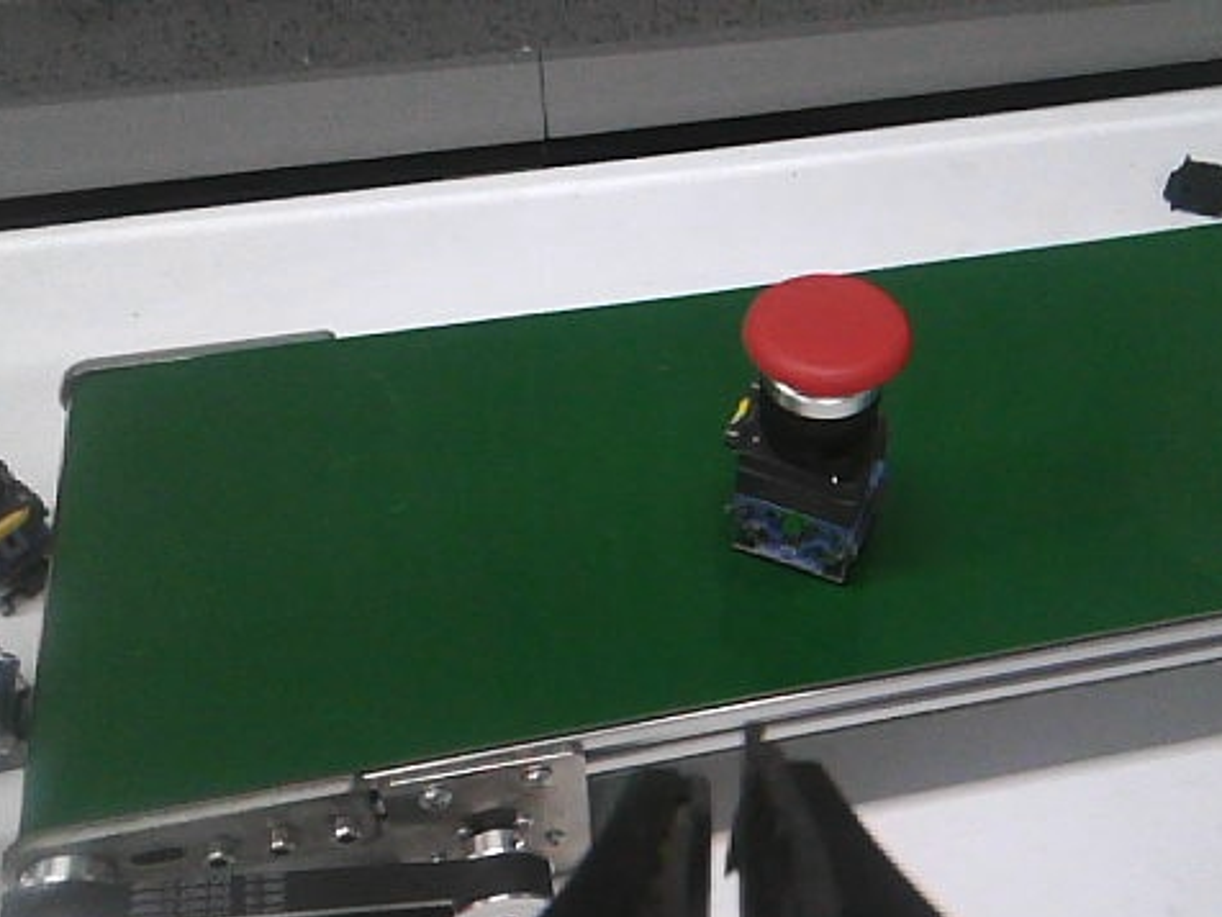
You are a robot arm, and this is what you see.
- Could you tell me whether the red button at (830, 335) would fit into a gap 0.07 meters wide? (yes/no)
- Yes
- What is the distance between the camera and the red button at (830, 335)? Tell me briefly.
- The estimated depth of the red button at (830, 335) from the camera is 0.283 meters.
